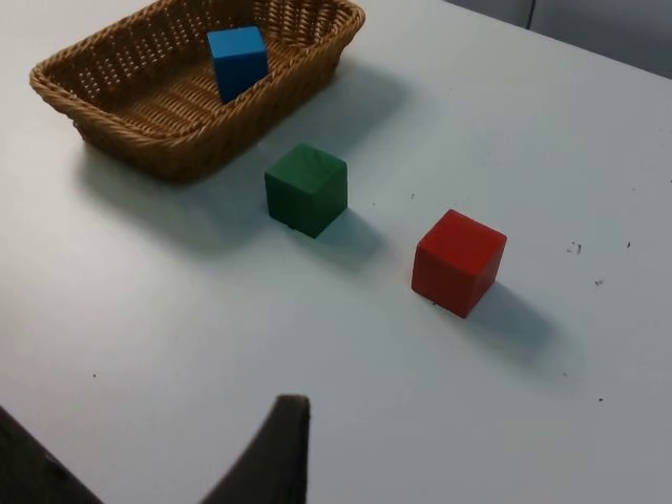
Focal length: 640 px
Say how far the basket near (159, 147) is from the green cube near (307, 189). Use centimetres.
12.4 centimeters.
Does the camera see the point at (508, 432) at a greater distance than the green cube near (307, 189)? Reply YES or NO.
NO.
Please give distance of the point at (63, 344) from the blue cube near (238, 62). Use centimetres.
30.7 centimeters.
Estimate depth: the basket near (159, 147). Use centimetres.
51.3 centimeters.
